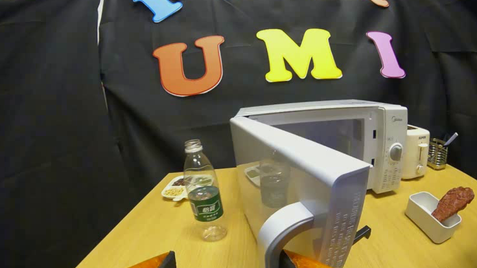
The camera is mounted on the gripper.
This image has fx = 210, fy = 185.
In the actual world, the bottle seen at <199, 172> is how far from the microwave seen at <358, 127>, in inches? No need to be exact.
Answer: About 15 inches
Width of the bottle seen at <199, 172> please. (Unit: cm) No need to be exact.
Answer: About 6 centimetres
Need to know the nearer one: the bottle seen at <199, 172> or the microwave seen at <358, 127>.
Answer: The bottle
